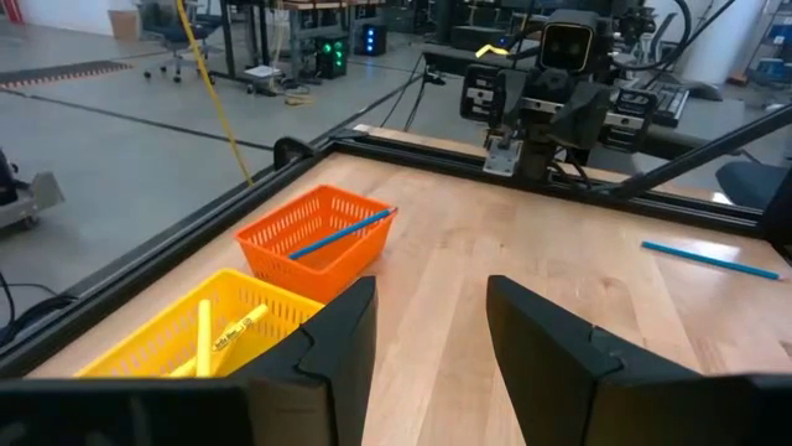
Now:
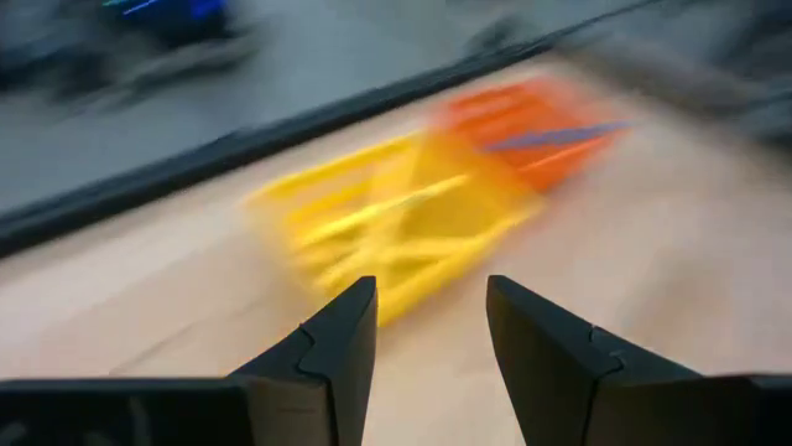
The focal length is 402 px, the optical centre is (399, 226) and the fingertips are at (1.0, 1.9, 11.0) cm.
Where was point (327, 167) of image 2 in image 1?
[136, 335]
